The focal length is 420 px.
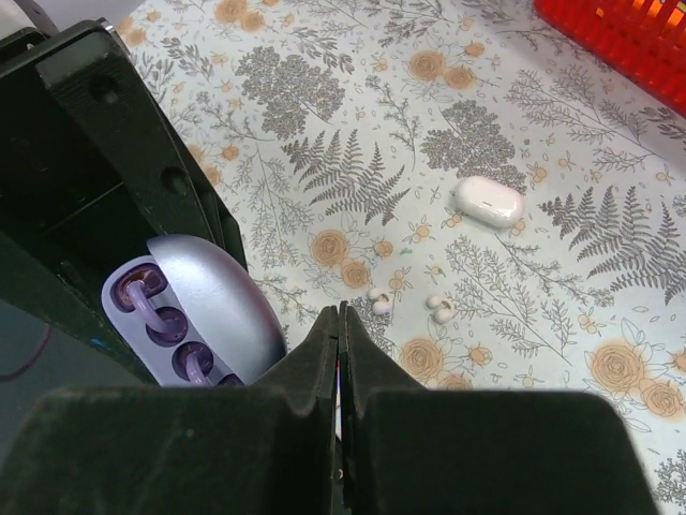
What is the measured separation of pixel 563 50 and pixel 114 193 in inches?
18.93

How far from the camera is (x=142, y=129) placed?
128mm

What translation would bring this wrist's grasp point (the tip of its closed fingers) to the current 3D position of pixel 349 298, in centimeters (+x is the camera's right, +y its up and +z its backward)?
(0.8, -1.8, -28.1)

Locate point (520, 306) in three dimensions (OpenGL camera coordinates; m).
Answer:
(0.167, -0.042, -0.397)

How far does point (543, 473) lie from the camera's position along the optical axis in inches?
1.18

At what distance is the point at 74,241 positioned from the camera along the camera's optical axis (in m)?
0.157

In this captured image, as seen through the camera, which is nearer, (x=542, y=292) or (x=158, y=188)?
(x=158, y=188)

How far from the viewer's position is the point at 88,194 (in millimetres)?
150

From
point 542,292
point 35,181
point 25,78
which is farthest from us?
point 542,292

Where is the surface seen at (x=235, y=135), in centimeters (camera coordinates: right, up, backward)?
(-13.0, 15.2, -50.6)

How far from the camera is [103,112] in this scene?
0.393ft

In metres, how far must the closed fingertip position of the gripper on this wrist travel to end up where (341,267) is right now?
0.291

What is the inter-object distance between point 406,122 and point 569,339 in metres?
0.276

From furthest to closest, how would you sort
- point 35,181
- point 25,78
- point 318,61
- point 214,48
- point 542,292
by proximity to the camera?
point 214,48 → point 318,61 → point 542,292 → point 35,181 → point 25,78

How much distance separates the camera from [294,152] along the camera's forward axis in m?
0.484

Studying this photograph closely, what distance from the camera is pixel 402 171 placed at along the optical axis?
45.3cm

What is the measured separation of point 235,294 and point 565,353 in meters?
0.356

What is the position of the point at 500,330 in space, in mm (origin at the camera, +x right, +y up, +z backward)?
(147, -65, -395)

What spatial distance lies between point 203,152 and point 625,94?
467 millimetres

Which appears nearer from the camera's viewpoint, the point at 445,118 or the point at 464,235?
the point at 464,235

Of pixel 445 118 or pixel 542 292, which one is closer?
pixel 542 292

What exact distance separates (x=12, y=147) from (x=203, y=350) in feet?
0.273

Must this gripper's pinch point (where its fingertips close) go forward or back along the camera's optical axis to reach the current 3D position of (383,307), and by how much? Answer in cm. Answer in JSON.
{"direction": "forward", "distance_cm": 26.5}

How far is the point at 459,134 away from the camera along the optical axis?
450 mm

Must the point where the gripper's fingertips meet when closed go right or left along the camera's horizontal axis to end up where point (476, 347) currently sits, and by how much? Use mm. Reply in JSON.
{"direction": "right", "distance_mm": 127}

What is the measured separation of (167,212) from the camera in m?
0.141

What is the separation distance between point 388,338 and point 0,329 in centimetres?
47.3
